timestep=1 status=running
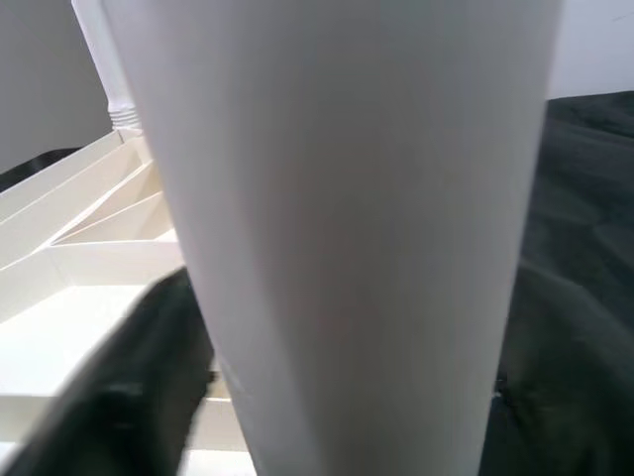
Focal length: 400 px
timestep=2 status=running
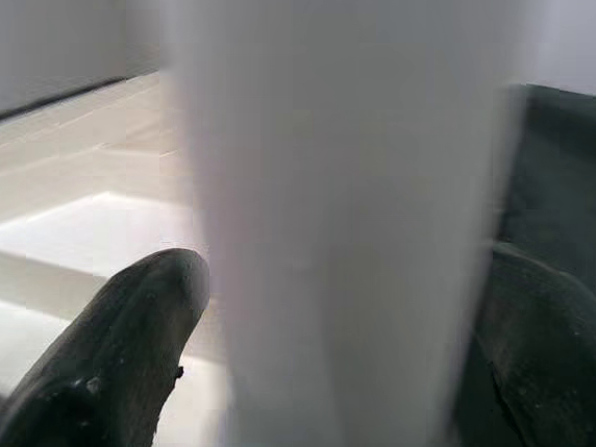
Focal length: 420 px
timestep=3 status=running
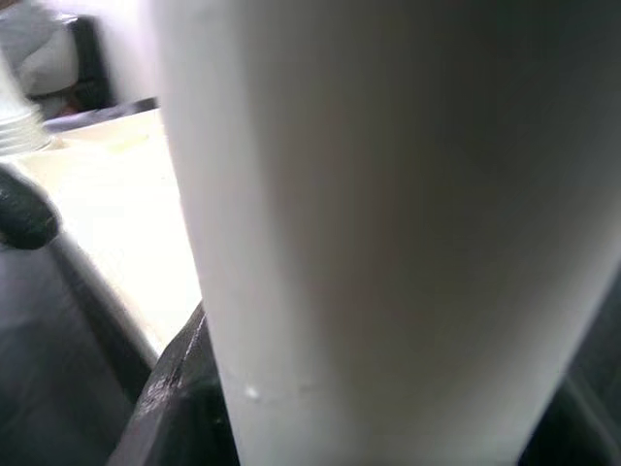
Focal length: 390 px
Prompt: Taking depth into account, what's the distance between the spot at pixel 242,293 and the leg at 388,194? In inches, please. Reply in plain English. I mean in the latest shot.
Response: Around 1.1in, point to point.

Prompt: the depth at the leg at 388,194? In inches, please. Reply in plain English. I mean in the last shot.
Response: 1.9in, roughly.

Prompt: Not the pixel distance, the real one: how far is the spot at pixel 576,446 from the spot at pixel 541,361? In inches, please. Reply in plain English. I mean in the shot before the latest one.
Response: It comes to 0.5in.

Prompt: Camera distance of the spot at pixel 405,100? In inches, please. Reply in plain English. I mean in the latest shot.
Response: Roughly 1.7in.

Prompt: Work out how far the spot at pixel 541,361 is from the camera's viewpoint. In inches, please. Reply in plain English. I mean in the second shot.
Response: About 2.6in.

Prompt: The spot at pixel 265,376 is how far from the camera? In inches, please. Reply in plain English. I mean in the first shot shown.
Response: 2.4in.

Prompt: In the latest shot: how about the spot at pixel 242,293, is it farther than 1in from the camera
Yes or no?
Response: yes

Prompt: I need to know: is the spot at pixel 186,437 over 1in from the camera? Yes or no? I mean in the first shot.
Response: yes

